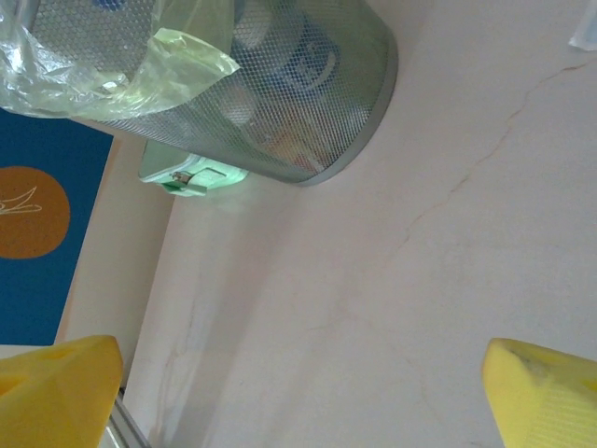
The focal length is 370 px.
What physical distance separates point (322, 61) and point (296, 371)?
0.946 feet

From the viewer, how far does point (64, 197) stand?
0.67 m

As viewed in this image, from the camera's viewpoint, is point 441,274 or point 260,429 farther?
point 260,429

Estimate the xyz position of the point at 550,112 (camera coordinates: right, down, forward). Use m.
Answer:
(0.173, -0.076, 0.247)

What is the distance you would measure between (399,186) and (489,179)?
0.08 metres

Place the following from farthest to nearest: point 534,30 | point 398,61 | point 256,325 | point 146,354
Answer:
point 146,354 > point 256,325 > point 398,61 > point 534,30

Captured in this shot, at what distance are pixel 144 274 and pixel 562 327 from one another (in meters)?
0.72

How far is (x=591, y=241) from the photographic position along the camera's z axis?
0.696ft

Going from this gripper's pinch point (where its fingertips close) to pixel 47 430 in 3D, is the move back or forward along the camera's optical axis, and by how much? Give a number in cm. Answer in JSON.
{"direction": "back", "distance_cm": 2.5}

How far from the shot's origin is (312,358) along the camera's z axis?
0.35 metres

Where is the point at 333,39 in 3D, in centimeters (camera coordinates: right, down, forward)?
(3.1, -15.5, 30.7)

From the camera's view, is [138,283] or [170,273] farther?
[138,283]

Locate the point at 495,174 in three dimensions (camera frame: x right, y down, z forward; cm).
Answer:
(14.4, -3.6, 26.4)

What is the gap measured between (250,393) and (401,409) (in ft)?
0.64

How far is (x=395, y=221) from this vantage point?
320 mm

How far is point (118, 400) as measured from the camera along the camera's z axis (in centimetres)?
69.3

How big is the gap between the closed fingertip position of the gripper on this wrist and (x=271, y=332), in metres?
0.33

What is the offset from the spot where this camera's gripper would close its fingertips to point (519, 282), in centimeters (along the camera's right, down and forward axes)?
(14.2, 0.4, 14.1)

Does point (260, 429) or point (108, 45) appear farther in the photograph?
point (260, 429)

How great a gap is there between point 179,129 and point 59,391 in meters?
0.26

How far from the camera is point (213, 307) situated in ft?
1.70

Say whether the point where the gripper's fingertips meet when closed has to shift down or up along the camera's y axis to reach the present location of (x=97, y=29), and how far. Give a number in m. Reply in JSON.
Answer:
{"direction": "up", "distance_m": 0.148}

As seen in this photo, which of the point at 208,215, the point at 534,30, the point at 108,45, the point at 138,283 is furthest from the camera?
the point at 138,283

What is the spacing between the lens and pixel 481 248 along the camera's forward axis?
258mm

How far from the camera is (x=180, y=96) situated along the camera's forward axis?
265 mm

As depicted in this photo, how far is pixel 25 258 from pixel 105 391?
689 mm

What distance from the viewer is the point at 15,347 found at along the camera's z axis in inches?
24.70
